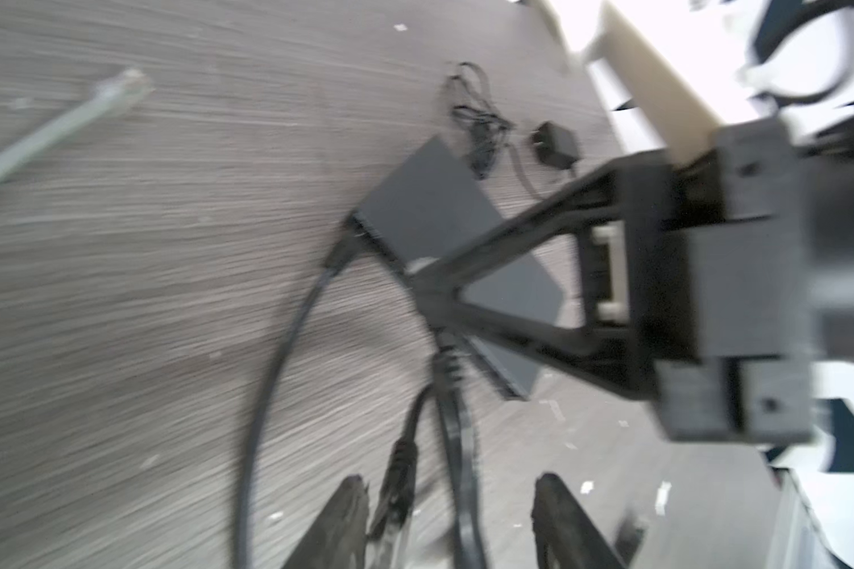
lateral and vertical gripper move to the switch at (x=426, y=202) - 0.010 meters to the left; 0.018 meters up
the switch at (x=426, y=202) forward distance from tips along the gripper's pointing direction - 0.183 meters
